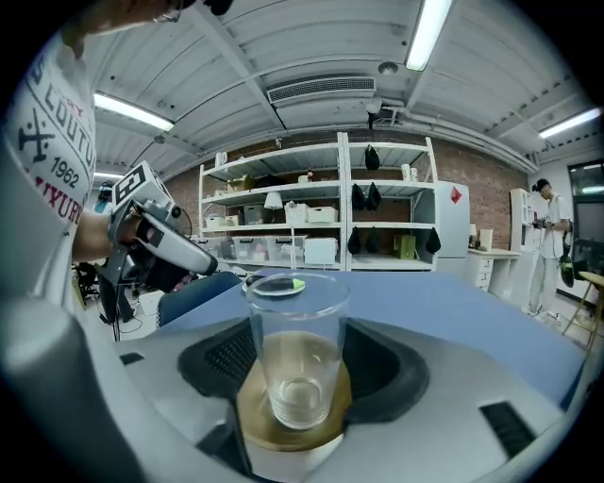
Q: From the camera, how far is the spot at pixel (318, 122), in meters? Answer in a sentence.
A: From the lens, the spot at pixel (318, 122) is about 1.655 meters away.
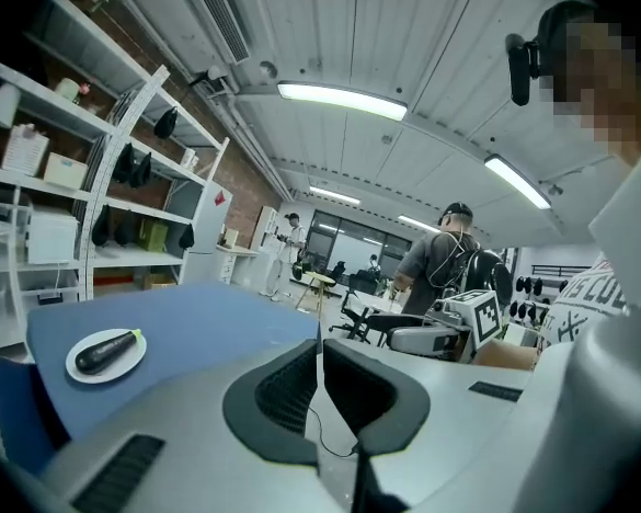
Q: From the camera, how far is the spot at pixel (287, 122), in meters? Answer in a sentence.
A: From the lens, the spot at pixel (287, 122) is about 2.105 meters away.
